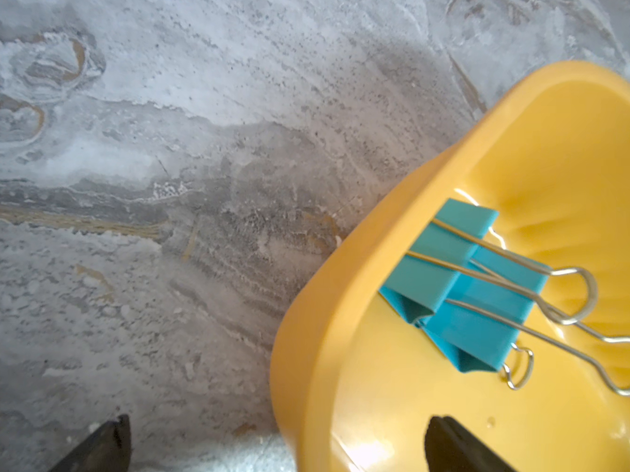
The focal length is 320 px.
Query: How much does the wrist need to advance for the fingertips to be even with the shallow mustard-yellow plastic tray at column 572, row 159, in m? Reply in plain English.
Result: Along the tool axis, the shallow mustard-yellow plastic tray at column 572, row 159 sits beyond the tool tip by 0.05 metres.
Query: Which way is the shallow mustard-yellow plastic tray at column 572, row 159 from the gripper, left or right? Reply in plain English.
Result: Relative to the end effector, the shallow mustard-yellow plastic tray at column 572, row 159 falls on the right.
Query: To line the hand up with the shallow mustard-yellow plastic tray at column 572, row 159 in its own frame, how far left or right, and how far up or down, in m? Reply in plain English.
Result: Aligning the claw with the shallow mustard-yellow plastic tray at column 572, row 159 in the gripper's frame takes 0.10 metres right and 0.06 metres up.
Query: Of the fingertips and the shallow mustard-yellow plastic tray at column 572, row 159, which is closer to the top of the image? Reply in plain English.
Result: The shallow mustard-yellow plastic tray at column 572, row 159 is closer to the top edge than the fingertips.
